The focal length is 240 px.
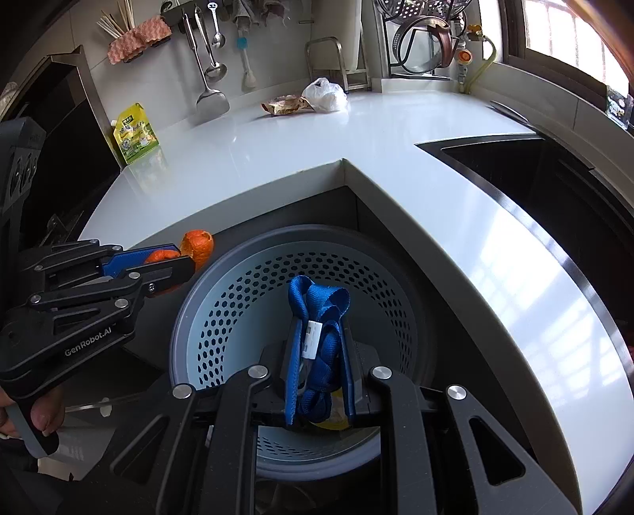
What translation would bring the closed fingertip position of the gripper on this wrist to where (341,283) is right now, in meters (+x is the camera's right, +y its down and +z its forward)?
(0.030, -0.018, 0.203)

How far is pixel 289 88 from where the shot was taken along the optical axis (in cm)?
61.3

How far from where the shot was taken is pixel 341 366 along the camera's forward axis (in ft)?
0.302

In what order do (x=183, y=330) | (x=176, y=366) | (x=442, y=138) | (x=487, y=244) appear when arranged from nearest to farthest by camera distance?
1. (x=487, y=244)
2. (x=176, y=366)
3. (x=183, y=330)
4. (x=442, y=138)

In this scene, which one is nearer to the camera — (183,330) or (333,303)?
(333,303)

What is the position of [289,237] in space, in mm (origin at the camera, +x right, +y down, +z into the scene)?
(-35, -39, 290)

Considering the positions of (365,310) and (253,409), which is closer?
(253,409)

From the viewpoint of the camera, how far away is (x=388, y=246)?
0.268 meters

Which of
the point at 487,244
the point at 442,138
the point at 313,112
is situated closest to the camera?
the point at 487,244

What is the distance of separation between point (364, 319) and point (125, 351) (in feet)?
1.550

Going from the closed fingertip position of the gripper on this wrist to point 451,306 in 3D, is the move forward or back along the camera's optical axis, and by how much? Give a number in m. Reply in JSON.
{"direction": "forward", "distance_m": 0.031}

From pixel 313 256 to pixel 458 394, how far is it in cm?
25.9

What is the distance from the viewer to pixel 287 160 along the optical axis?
26.8 cm

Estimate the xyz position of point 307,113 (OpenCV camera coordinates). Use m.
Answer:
(-0.021, -0.301, 0.400)

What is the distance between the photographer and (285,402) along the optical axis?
6.6 cm

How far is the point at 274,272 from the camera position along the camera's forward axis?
325 mm

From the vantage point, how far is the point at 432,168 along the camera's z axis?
0.711 feet

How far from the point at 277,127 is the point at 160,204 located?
0.773 feet

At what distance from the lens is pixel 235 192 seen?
0.790 feet

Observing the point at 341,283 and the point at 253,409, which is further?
the point at 341,283

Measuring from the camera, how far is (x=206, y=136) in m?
0.443

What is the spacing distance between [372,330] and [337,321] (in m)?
0.246

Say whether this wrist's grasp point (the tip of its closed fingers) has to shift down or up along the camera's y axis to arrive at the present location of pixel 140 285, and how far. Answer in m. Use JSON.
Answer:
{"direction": "up", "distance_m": 0.028}

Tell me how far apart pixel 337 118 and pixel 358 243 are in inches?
9.62

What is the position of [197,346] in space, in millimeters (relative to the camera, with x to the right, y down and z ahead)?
(-140, 89, 248)

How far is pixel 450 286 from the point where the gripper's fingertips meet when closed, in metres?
0.099

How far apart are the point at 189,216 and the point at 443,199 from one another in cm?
25.1
